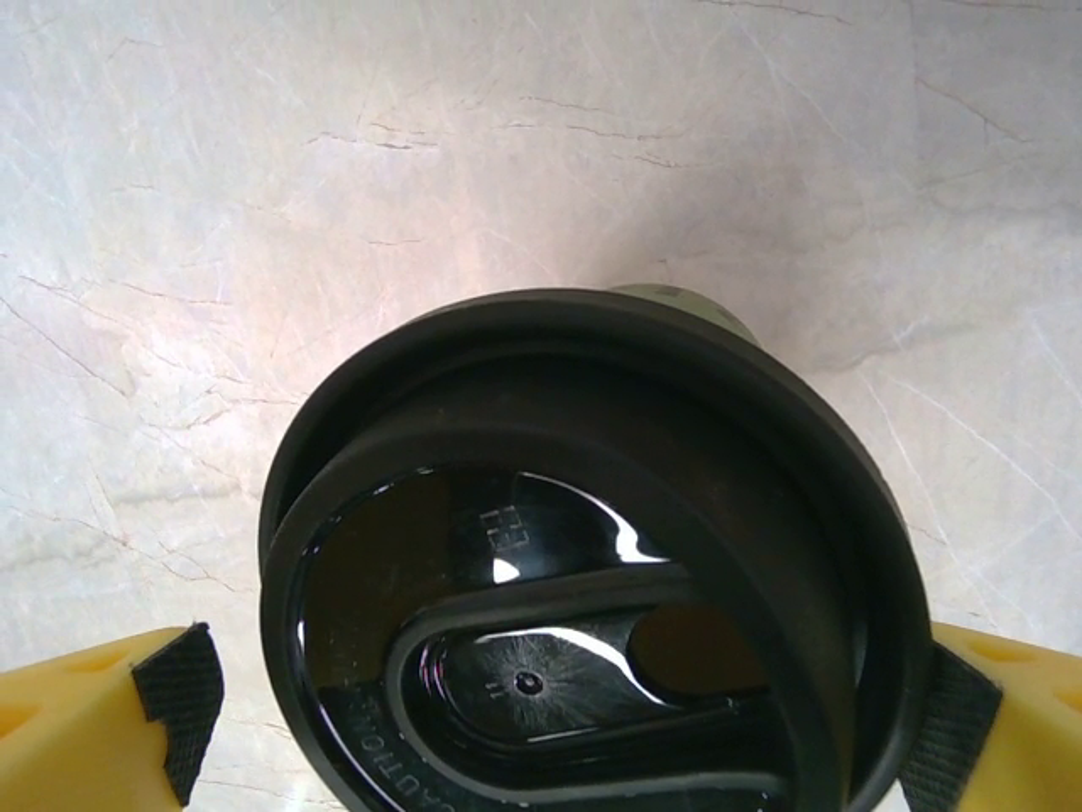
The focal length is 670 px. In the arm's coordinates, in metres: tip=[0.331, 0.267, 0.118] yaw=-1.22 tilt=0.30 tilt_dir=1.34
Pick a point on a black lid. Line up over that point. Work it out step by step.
Black lid: at (584, 591)
Spot straight below the gripper: (543, 658)
Gap right in the picture ≈ 0.009 m
Gap up in the picture ≈ 0.021 m
Picture right, in the arm's axes = (cos(yaw), sin(yaw)) = (cos(-1.22), sin(-1.22)) = (0.344, -0.939)
Picture up, in the arm's axes = (-sin(yaw), cos(yaw)) = (0.939, 0.344)
Move = gap right × picture right + gap up × picture up = 0.009 × (0.344, -0.939) + 0.021 × (0.939, 0.344) = (0.023, -0.001) m
New position = tip + move = (0.331, 0.267) + (0.023, -0.001) = (0.354, 0.266) m
Length of the move = √(0.023² + (-0.001)²) = 0.023 m
Already lined up (within 0.02 m)? 0.023 ≥ 0.02, so no
